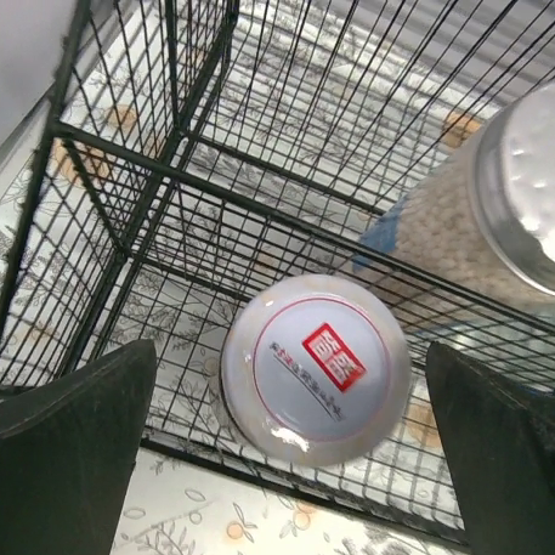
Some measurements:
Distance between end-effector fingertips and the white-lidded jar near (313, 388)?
~1.3 centimetres

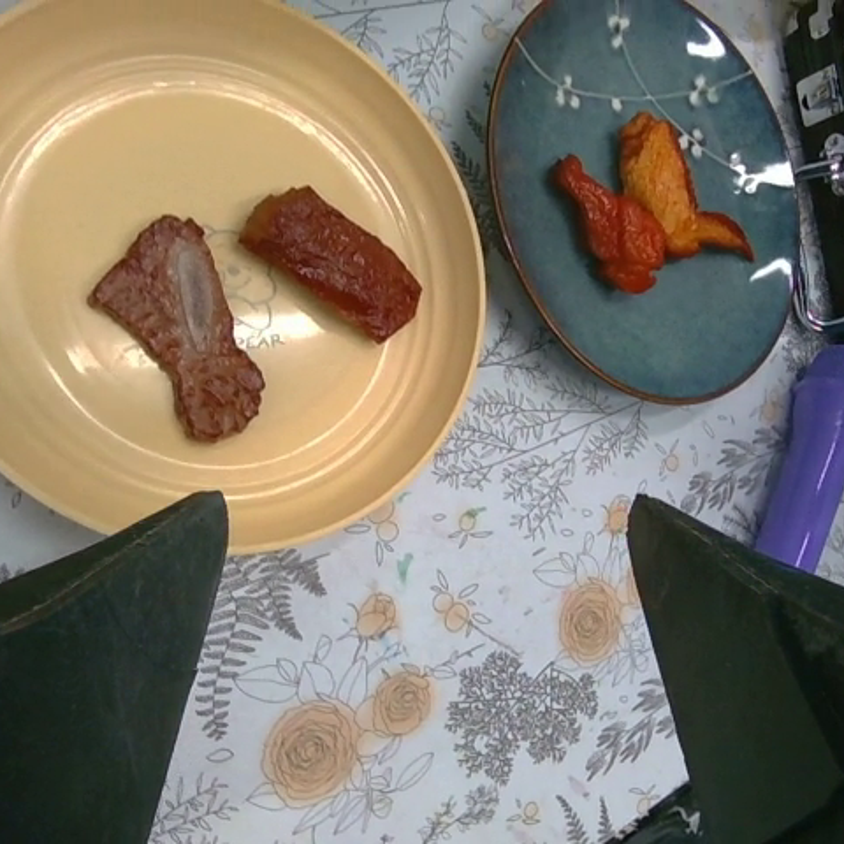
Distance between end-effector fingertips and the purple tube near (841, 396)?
~33.6 centimetres

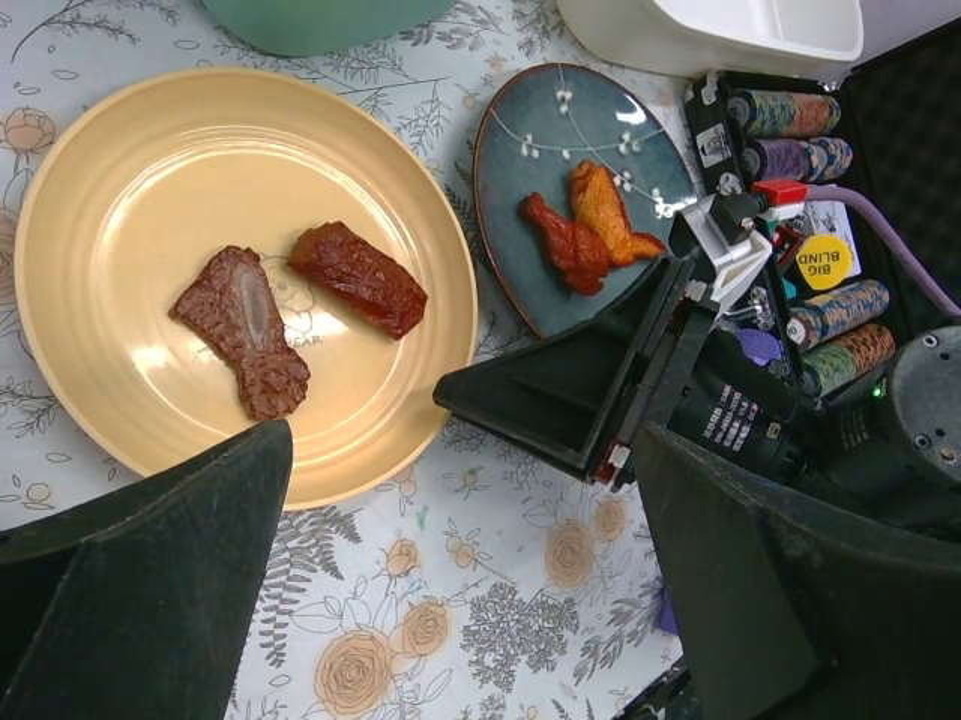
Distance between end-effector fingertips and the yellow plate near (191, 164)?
~20.5 centimetres

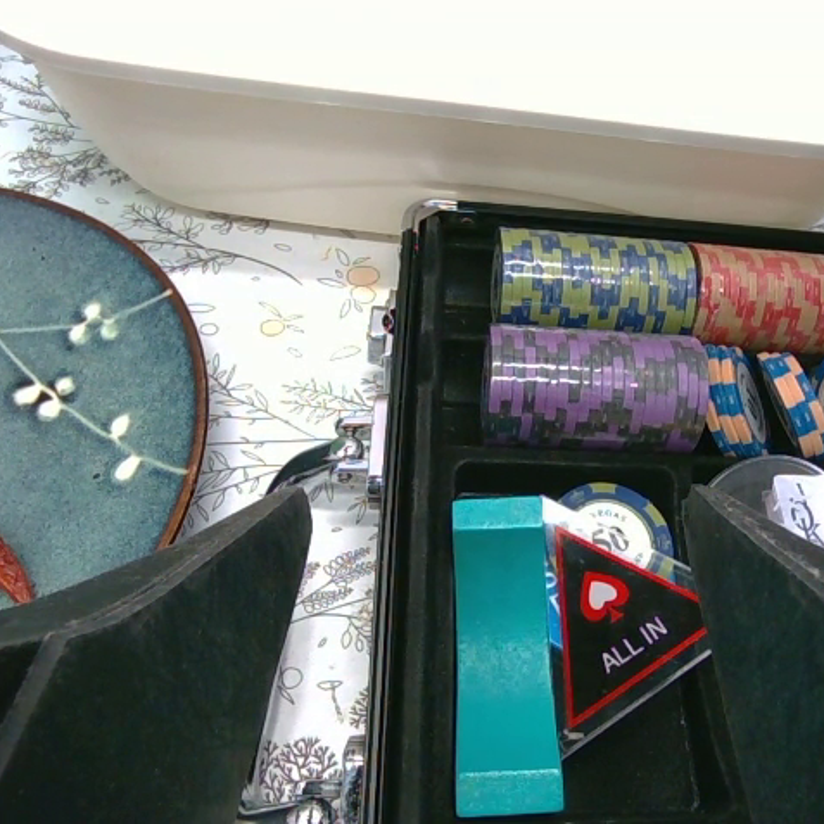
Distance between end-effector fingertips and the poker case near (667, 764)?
~9.3 centimetres

